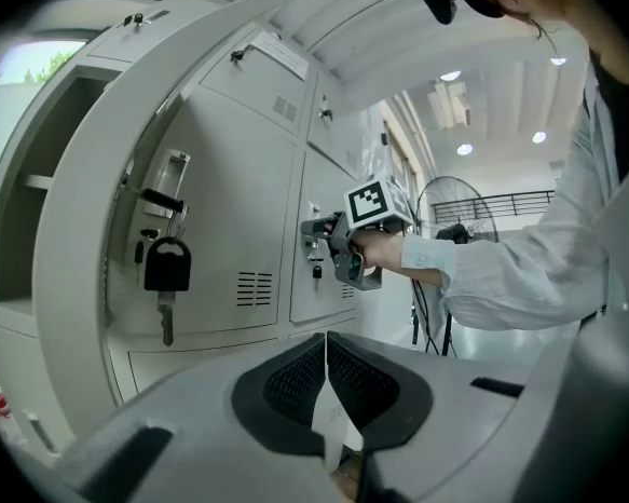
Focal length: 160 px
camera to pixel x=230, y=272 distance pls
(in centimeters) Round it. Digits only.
25
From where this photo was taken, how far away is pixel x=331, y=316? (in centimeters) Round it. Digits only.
42
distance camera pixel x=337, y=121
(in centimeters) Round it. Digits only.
50
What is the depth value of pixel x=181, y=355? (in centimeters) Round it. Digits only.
19
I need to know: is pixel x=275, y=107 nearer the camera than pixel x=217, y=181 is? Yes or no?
No.
